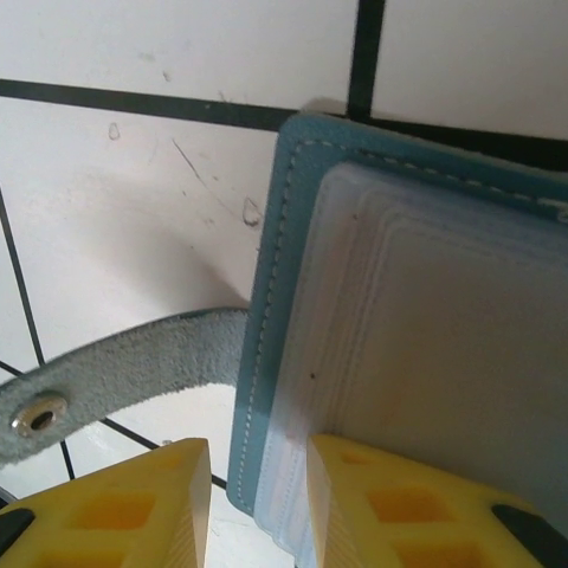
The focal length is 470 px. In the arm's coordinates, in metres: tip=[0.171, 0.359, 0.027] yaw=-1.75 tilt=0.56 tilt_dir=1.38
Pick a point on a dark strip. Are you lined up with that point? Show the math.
Dark strip: at (369, 26)
Where the gripper would land: (276, 439)
Offset right in the image ≈ 0.012 m
Offset up in the image ≈ 0.076 m
Image right, in the arm's axes = (cos(yaw), sin(yaw)) = (cos(-1.75), sin(-1.75)) = (-0.178, -0.984)
Image up, in the arm's axes = (-sin(yaw), cos(yaw)) = (0.984, -0.178)
Move = offset right × image right + offset up × image up = 0.012 × (-0.178, -0.984) + 0.076 × (0.984, -0.178) = (0.073, -0.025) m
Goal = tip + move = (0.171, 0.359) + (0.073, -0.025) = (0.244, 0.334) m
Length of the move = √(0.073² + (-0.025)²) = 0.077 m
Lined up (within 0.02 m)? 0.077 ≥ 0.02, so no
